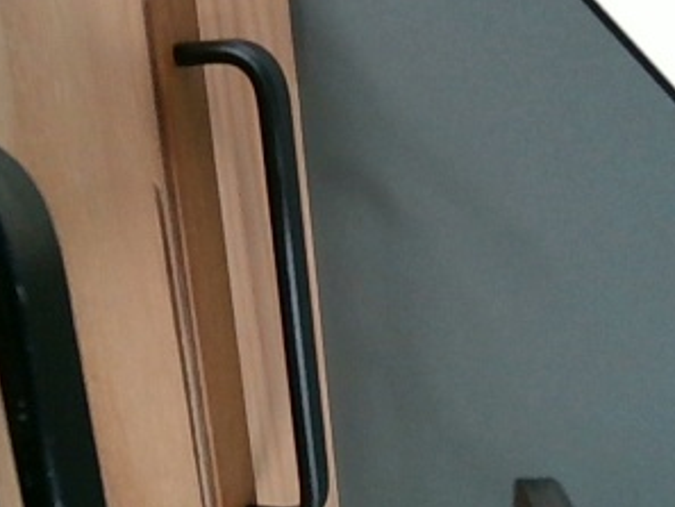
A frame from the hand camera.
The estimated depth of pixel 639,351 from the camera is 38.8cm.
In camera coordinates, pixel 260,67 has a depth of 26.2cm.
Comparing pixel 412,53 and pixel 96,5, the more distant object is pixel 412,53.
